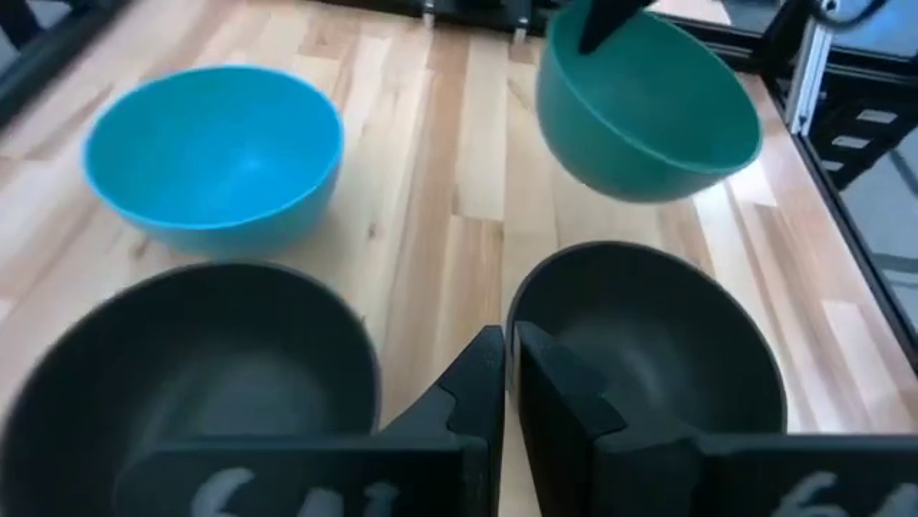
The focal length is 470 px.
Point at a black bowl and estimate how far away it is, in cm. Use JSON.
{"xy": [620, 300], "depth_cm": 30.4}
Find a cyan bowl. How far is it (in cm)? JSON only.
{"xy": [649, 117], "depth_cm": 33.6}
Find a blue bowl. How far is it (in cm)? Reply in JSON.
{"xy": [211, 152], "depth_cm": 34.2}
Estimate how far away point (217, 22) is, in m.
0.485
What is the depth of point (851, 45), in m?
0.561
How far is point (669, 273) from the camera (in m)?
0.288
